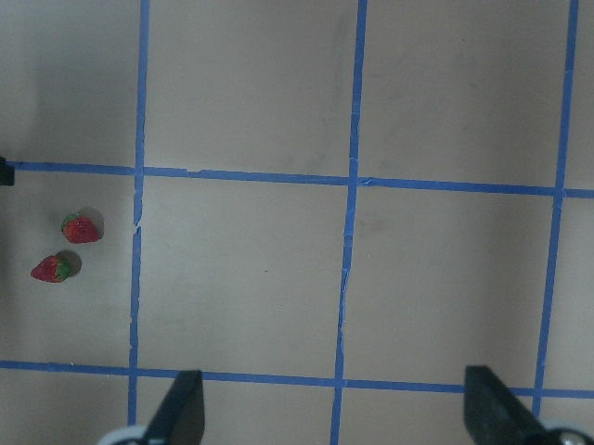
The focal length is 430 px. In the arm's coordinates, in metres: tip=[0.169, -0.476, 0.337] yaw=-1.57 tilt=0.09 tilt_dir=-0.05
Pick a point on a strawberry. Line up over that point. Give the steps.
Strawberry: at (79, 231)
Going straight down, the gripper lands at: (311, 271)
Offset right in the picture ≈ -0.253 m
Offset up in the picture ≈ 0.053 m
Picture right, in the arm's axes = (cos(yaw), sin(yaw)) = (cos(-1.57), sin(-1.57)) = (0.001, -1.000)
Picture up, in the arm's axes = (-sin(yaw), cos(yaw)) = (1.000, 0.001)
Move = offset right × picture right + offset up × picture up = -0.253 × (0.001, -1.000) + 0.053 × (1.000, 0.001) = (0.053, 0.253) m
Goal = tip + move = (0.169, -0.476) + (0.053, 0.253) = (0.222, -0.223) m
Length of the move = √(0.053² + 0.253²) = 0.258 m
Lined up to begin with (within 0.02 m)? 0.258 ≥ 0.02, so no
